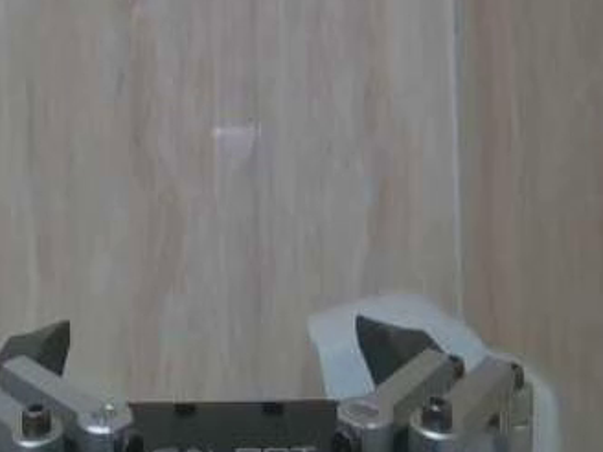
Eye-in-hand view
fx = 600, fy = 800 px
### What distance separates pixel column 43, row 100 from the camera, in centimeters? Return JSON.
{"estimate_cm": 48.2}

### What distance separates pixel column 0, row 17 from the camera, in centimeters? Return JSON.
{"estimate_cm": 47.3}

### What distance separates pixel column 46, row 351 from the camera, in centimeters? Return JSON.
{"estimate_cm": 16.7}

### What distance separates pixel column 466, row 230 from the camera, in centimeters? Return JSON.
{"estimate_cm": 52.3}

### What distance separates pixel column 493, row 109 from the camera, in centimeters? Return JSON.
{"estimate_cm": 48.2}

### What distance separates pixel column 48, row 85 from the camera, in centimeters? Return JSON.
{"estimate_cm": 48.2}

